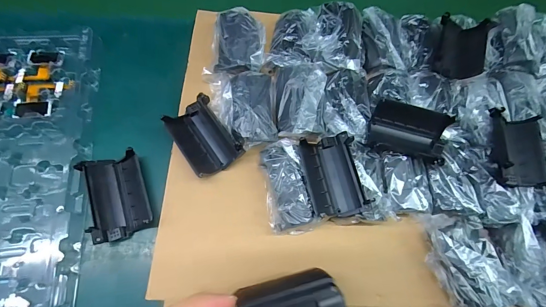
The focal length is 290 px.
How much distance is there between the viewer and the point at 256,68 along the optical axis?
29.0 centimetres

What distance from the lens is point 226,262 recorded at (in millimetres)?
239

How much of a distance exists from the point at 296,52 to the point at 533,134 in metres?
0.242

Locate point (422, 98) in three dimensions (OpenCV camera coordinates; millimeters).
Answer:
(151, -56, 291)

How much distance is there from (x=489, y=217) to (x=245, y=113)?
24.1 cm

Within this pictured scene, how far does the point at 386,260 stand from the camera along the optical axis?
255 mm

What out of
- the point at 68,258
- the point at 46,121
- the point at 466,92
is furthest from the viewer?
the point at 466,92

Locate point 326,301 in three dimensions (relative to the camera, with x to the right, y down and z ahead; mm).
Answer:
(35, 97, 189)

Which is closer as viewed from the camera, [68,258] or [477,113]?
[68,258]

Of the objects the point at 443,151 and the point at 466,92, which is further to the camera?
the point at 466,92

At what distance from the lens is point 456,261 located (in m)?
0.238

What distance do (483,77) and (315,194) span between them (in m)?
0.233

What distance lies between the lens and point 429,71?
1.010 feet

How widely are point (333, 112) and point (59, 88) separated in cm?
26.9

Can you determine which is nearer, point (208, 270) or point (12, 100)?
point (208, 270)

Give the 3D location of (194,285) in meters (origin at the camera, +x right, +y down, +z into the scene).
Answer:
(-0.062, 0.104, 0.228)

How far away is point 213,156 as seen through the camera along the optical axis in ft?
0.876

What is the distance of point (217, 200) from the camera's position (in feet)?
0.846

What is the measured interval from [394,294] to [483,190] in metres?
0.128

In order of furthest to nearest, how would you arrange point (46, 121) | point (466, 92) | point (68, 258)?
point (466, 92) → point (46, 121) → point (68, 258)

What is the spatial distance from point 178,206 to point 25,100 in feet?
0.608

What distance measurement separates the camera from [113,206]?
24.7 centimetres

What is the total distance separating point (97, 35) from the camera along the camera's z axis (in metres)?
0.309
